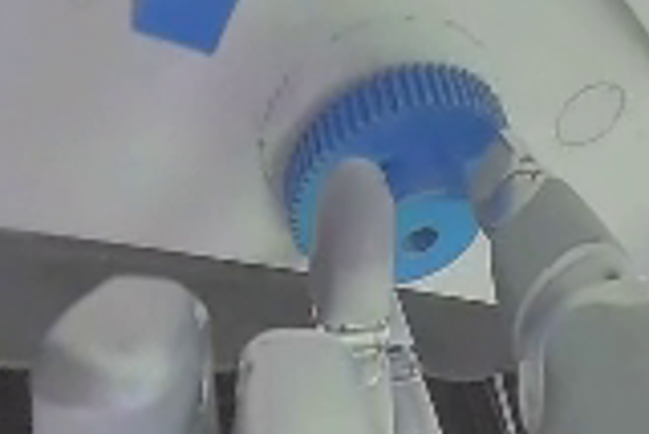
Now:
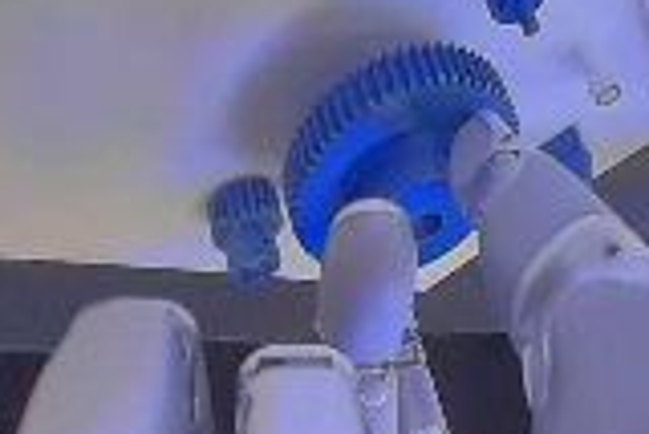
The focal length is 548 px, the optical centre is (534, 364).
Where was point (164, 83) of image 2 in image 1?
[607, 198]
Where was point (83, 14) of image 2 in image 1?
[597, 162]
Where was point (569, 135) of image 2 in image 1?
out of view
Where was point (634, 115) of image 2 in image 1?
out of view
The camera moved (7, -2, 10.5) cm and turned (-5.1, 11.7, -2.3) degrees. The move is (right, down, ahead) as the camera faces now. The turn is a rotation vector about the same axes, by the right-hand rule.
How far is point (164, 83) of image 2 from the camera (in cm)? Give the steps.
Match in image 1: (607, 198)
Lens distortion: too large to triangulate
Depth by eye ≈ 9.8 cm
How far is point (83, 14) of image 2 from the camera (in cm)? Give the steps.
Match in image 1: (597, 162)
Lens distortion: too large to triangulate
Depth by eye ≈ 7.2 cm
